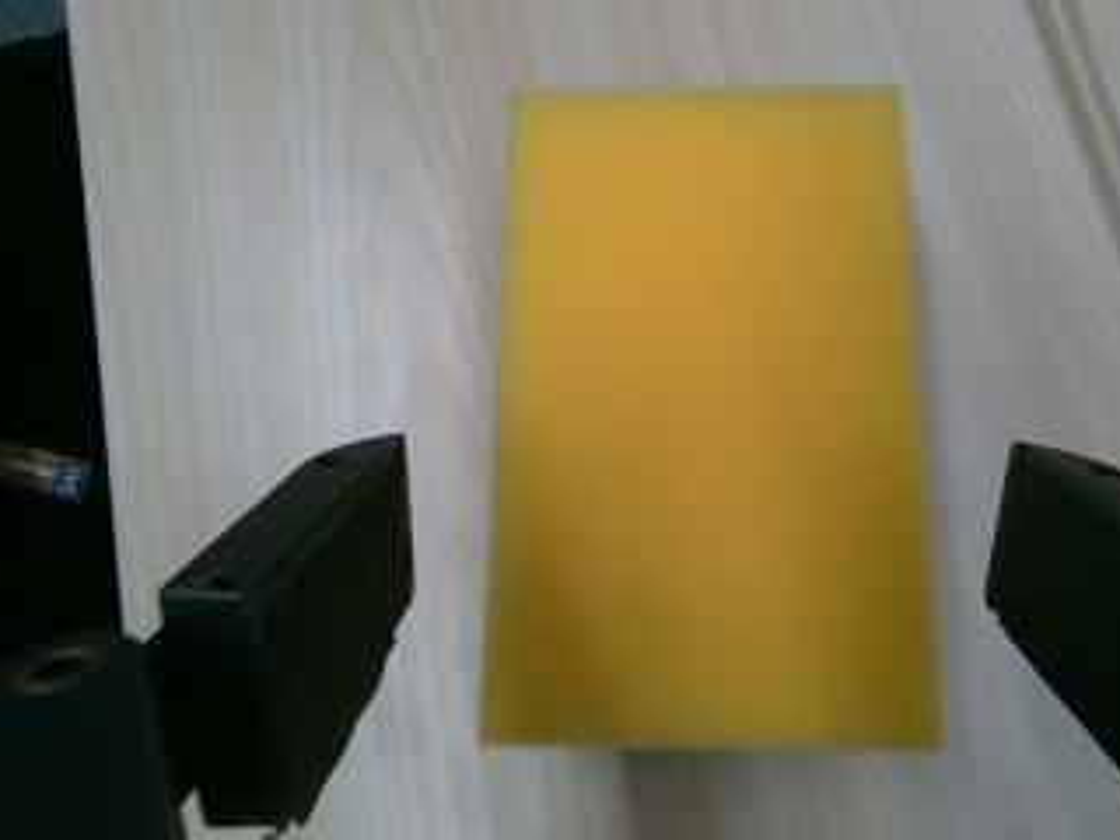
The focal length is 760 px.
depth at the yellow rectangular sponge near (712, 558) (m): 0.12
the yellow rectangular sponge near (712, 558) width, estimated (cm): 7
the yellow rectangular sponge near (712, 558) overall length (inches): 4
